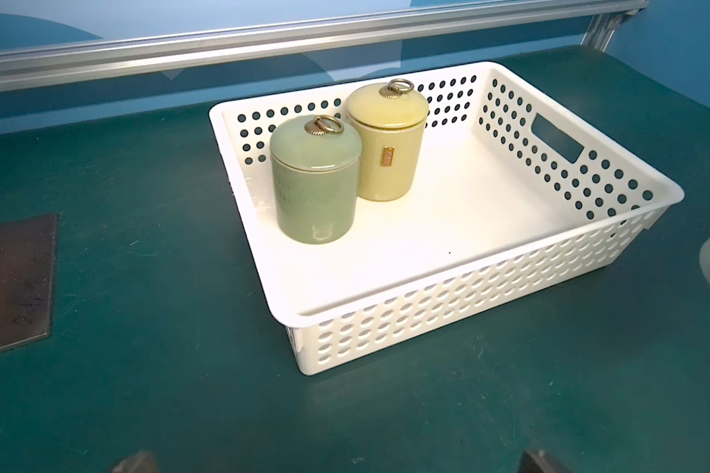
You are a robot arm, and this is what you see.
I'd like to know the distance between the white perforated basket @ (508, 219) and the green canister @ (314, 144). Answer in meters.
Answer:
About 0.213 m.
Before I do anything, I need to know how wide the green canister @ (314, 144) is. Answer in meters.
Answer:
About 0.072 m.
